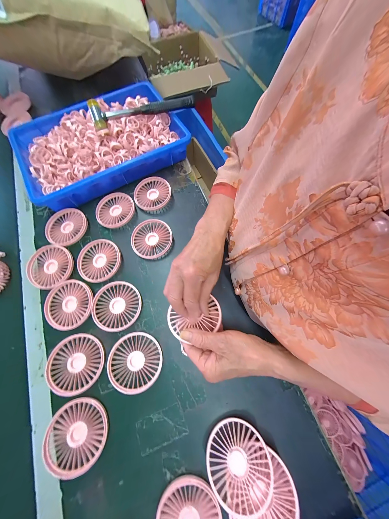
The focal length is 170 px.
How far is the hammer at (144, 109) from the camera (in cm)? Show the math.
Edges: (88, 110), (194, 106)
Real size across the line of sight ≈ 24.4 cm
Size in pixels = sqrt((194 - 88)^2 + (110 - 106)^2) = 106 px
Distance = focal length * real size / size in pixels = 170 * 24.4 / 106 = 39.1 cm
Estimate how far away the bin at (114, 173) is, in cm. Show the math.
Edges: (21, 176), (180, 120)
Real size across the line of sight ≈ 41.0 cm
Size in pixels = sqrt((180 - 21)^2 + (176 - 120)^2) = 169 px
Distance = focal length * real size / size in pixels = 170 * 41.0 / 169 = 41.2 cm
